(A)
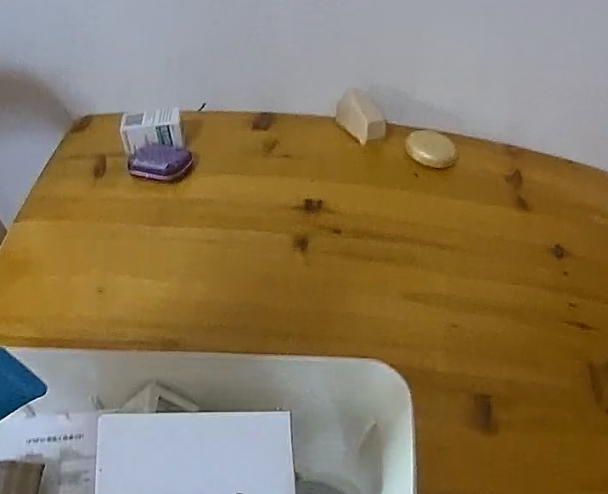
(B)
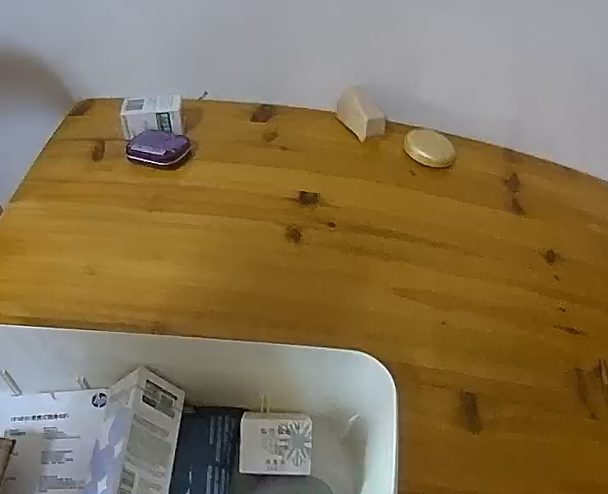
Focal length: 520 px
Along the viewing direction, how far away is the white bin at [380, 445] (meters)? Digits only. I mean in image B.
0.261
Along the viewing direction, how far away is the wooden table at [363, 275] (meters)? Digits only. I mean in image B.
0.416
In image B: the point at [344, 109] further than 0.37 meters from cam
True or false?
True
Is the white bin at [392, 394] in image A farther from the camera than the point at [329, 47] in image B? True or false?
False
